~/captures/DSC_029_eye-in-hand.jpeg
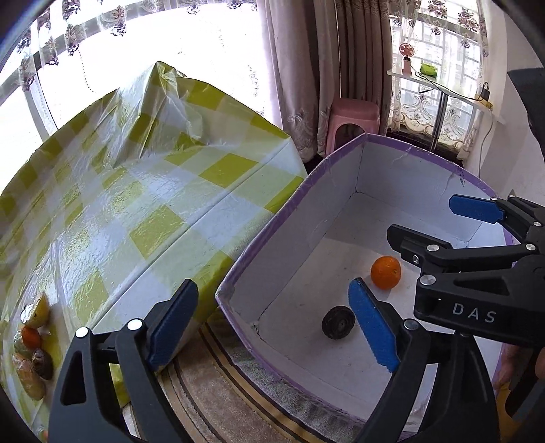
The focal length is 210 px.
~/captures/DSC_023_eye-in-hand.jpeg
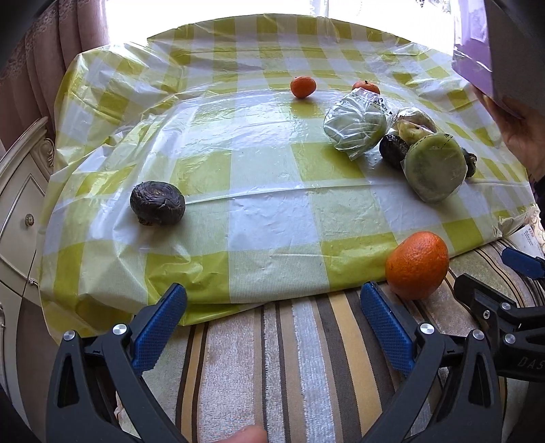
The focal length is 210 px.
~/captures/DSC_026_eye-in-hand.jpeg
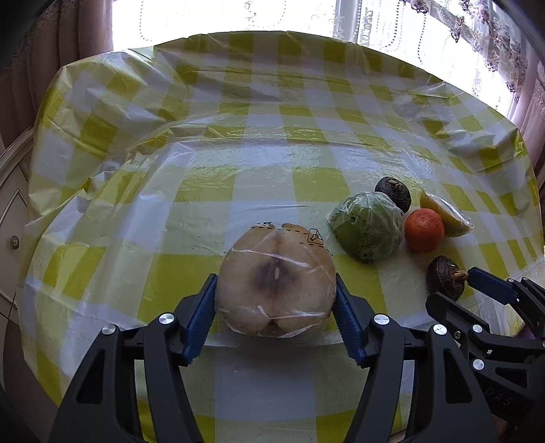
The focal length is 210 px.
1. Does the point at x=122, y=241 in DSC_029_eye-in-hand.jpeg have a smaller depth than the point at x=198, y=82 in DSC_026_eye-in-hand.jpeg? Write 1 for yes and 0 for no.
1
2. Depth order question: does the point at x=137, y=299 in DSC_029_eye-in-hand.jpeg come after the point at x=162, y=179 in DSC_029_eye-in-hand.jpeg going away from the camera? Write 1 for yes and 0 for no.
0
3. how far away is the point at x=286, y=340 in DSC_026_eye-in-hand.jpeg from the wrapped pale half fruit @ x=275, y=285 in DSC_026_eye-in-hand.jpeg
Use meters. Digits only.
0.045
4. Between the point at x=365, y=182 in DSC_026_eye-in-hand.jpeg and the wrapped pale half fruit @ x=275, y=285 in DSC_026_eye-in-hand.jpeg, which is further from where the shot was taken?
point at x=365, y=182 in DSC_026_eye-in-hand.jpeg
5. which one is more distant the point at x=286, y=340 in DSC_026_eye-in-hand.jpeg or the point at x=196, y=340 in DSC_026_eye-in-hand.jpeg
point at x=286, y=340 in DSC_026_eye-in-hand.jpeg
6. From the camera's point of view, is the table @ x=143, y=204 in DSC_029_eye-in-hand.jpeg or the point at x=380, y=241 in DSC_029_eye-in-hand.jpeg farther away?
point at x=380, y=241 in DSC_029_eye-in-hand.jpeg
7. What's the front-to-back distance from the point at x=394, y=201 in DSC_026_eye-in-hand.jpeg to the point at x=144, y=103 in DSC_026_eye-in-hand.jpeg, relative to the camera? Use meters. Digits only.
0.091
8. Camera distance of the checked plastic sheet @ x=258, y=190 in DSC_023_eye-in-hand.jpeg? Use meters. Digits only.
0.158
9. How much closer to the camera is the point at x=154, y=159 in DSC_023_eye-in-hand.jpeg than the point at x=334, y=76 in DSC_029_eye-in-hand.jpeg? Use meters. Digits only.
0.687
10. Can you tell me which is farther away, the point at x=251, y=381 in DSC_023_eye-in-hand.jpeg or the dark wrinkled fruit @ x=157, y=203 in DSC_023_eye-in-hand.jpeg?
dark wrinkled fruit @ x=157, y=203 in DSC_023_eye-in-hand.jpeg
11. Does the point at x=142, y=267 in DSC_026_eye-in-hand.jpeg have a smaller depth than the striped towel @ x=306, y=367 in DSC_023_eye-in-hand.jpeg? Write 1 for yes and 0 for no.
0
